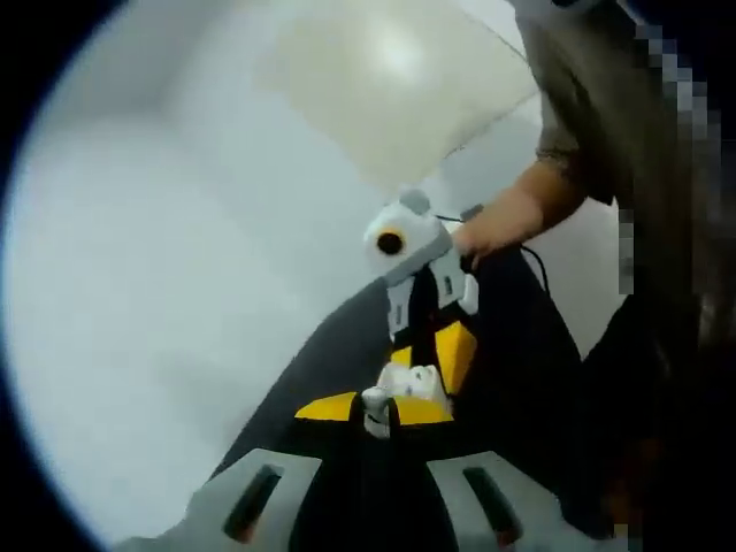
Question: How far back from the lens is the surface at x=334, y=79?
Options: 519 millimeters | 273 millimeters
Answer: 519 millimeters

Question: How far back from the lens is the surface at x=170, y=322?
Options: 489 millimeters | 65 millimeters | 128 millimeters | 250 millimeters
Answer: 489 millimeters

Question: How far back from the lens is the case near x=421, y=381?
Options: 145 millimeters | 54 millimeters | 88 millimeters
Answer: 145 millimeters

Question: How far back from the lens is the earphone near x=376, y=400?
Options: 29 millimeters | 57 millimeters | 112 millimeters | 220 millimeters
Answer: 112 millimeters

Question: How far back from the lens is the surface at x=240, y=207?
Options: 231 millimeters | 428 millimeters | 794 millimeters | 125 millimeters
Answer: 794 millimeters

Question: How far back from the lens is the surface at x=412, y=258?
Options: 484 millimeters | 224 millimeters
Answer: 224 millimeters

